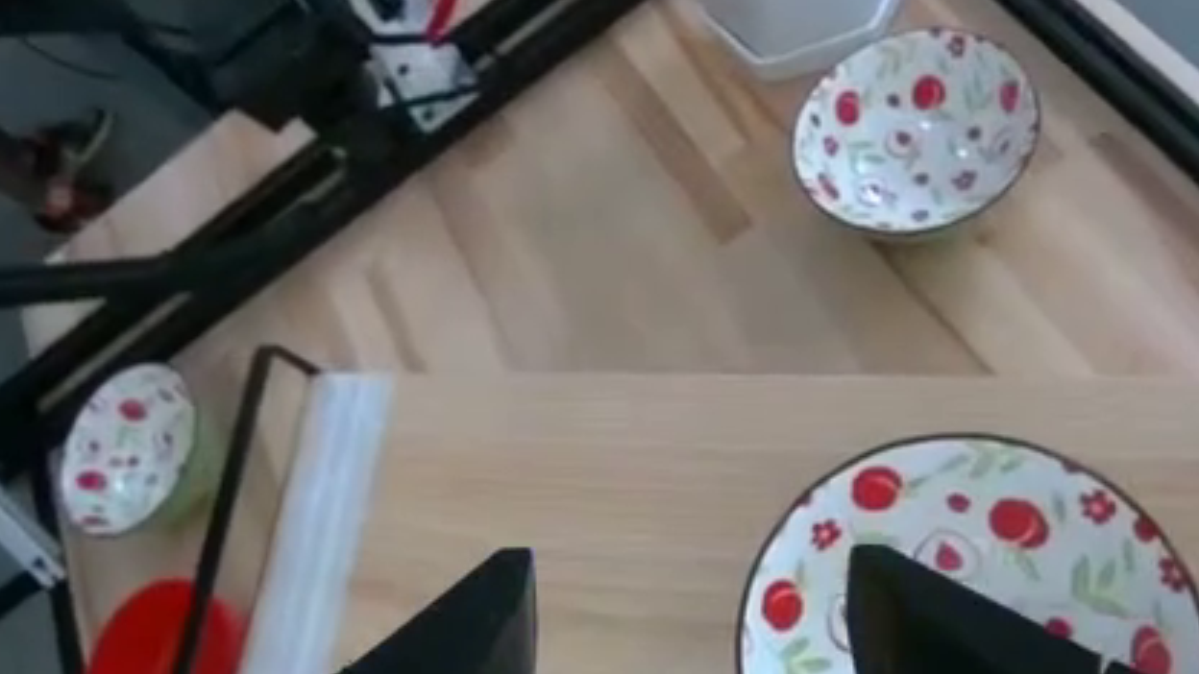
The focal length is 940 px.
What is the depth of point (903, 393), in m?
0.328
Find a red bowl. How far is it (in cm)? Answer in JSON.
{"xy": [131, 658], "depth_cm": 58.6}
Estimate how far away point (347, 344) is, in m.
0.640
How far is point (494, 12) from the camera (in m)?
0.662
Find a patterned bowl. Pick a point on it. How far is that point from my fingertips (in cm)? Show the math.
Where the fingertips would meet: at (718, 605), depth: about 10.9 cm
Patterned bowl: at (920, 113), depth: about 51.4 cm
Ahead = object depth - fingertip depth = 51.4 - 10.9 = 40.5 cm
Right of the fingertips: about 15.1 cm
Down from the fingertips: about -20.0 cm
Straight-line distance = sqrt(ahead^2 + right^2 + down^2) = sqrt(40.5^2 + 15.1^2 + (-20.0)^2) = 47.6 cm
